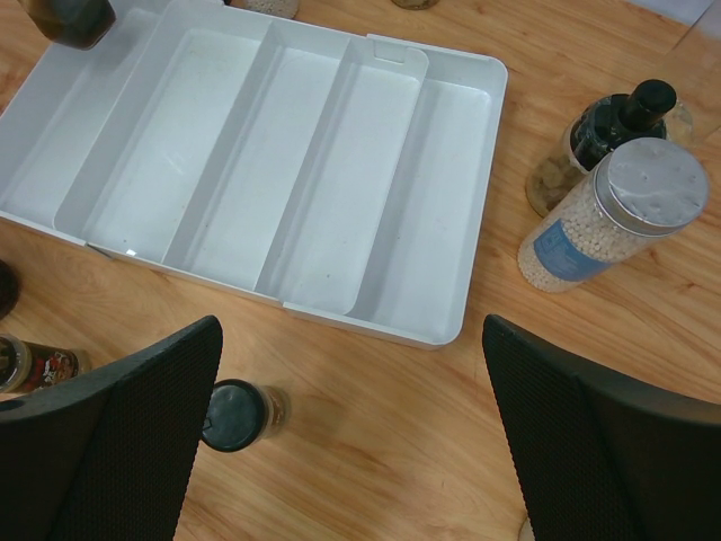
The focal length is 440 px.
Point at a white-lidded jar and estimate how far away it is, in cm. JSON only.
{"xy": [647, 191], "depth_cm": 24.0}
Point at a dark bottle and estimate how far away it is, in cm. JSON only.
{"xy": [76, 23], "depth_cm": 37.1}
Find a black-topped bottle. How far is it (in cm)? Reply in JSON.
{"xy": [620, 118], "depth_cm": 28.8}
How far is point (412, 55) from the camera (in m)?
0.41
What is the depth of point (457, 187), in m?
0.40
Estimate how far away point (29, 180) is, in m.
0.41
